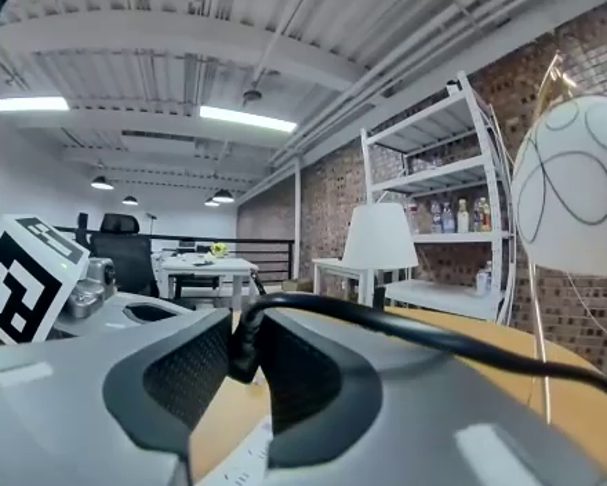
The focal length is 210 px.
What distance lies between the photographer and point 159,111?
2.023 metres

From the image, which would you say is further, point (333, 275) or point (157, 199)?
point (157, 199)

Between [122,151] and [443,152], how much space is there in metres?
4.942

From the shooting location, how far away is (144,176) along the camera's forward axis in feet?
11.343

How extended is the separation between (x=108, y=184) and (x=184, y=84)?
2527 millimetres

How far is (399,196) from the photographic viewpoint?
193.0 centimetres

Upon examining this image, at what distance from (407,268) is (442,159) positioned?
964mm

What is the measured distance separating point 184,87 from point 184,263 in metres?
2.020

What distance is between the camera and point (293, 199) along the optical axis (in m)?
3.537

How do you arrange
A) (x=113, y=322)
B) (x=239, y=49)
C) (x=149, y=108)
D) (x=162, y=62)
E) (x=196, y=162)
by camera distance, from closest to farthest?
(x=113, y=322) < (x=239, y=49) < (x=162, y=62) < (x=149, y=108) < (x=196, y=162)

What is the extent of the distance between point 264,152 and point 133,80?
7.954 feet

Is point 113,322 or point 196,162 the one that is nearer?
point 113,322

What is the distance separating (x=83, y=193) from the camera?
9.190ft

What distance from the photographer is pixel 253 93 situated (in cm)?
151.3

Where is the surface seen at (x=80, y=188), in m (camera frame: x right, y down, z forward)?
(-4.700, -1.003, 2.741)

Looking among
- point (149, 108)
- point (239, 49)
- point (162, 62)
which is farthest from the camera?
point (149, 108)

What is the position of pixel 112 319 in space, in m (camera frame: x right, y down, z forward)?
(-0.122, 0.058, 0.101)

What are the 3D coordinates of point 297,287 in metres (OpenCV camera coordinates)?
(-0.071, 0.574, 2.694)

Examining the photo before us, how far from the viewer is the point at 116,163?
281.3 cm

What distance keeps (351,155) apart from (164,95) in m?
2.453

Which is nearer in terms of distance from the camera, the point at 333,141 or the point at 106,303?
the point at 106,303

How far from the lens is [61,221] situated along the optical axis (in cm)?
251.4

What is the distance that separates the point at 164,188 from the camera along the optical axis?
384.6 cm
